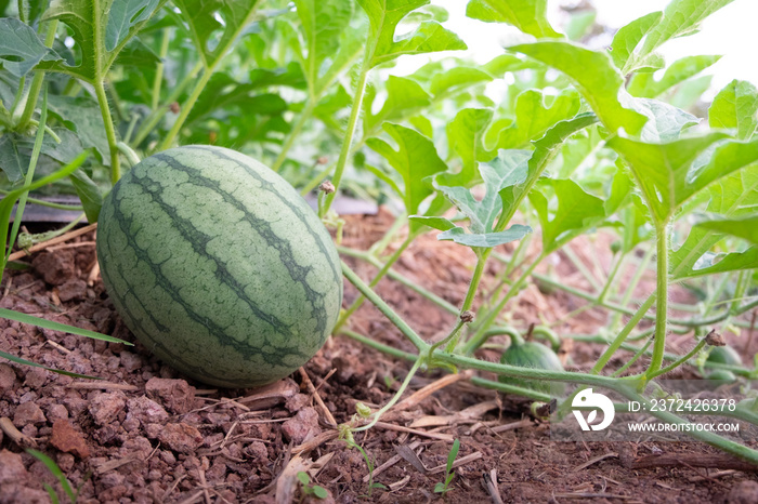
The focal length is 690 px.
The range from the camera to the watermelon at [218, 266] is 578 millimetres.
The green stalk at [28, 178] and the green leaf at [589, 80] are 457 millimetres apart.
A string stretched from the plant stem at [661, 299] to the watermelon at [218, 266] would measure 367 millimetres.
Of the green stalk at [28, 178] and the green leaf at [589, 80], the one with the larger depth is the green stalk.
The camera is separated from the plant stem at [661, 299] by 565 millimetres.
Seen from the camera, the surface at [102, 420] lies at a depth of 548 millimetres.
